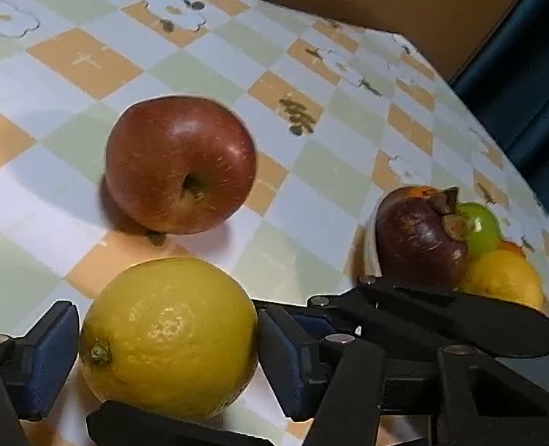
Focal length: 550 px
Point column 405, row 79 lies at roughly 22.2 inches from the camera.
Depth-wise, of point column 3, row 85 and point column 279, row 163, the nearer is point column 3, row 85.
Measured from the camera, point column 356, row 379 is 3.5 inches away.
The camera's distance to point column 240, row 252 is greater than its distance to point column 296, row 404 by 5.5 inches.
